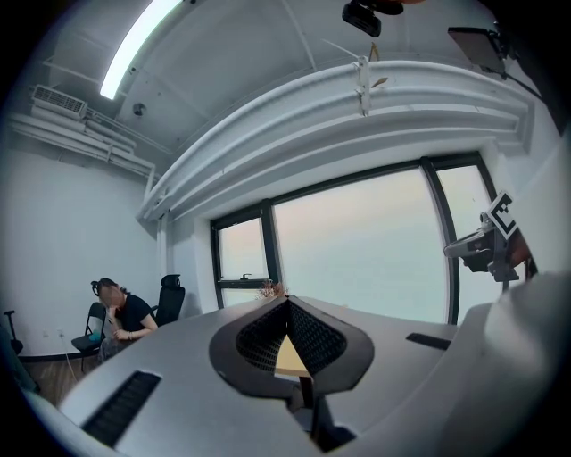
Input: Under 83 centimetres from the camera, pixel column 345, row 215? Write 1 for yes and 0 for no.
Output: 0
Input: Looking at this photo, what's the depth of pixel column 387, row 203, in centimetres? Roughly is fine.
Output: 102 centimetres
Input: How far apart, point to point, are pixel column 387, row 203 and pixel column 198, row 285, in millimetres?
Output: 2192 millimetres
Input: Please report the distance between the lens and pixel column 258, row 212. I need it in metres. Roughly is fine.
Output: 1.46 metres
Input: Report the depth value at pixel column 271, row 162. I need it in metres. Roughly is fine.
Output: 1.15 metres
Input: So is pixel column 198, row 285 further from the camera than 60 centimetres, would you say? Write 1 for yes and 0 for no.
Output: 1
